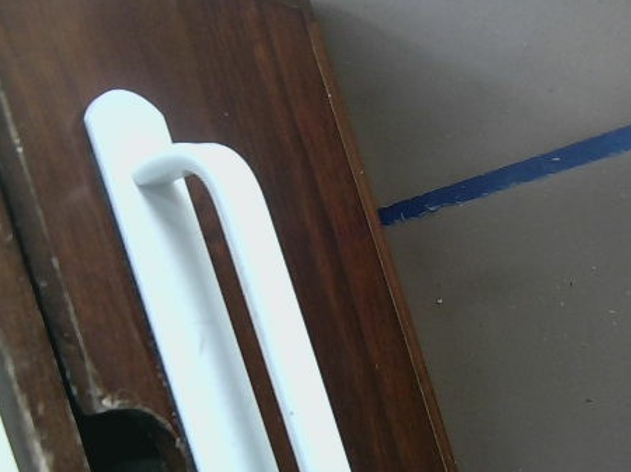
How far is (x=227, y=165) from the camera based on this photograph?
0.168 meters

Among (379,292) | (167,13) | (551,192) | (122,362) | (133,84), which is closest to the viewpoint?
(122,362)

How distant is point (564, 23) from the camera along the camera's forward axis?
10.71 inches

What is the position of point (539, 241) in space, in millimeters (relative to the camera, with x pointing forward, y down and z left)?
(286, 2, -99)

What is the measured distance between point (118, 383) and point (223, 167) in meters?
0.060

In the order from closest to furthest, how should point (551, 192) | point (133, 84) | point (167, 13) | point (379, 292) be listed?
1. point (133, 84)
2. point (167, 13)
3. point (551, 192)
4. point (379, 292)

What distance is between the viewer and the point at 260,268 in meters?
0.164

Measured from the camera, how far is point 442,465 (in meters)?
0.308

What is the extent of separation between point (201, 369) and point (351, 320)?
4.29 inches

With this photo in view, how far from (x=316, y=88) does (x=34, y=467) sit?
212mm

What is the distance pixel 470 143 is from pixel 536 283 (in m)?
0.070

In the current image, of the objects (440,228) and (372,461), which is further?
(440,228)

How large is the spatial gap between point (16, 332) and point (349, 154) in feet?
0.648

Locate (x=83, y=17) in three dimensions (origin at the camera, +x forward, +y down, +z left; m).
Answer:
(0.192, -0.062, 0.066)

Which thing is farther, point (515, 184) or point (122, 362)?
point (515, 184)

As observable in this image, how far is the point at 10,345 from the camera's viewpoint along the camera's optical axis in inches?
5.92

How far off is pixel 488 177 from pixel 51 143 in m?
0.193

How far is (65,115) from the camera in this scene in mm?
174

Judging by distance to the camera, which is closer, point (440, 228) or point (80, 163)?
point (80, 163)

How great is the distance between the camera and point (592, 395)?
0.280 meters

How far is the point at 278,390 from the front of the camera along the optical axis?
163 millimetres

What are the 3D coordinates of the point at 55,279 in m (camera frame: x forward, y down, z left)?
(0.158, 0.011, 0.062)

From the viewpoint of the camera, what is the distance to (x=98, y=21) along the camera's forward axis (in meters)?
0.197
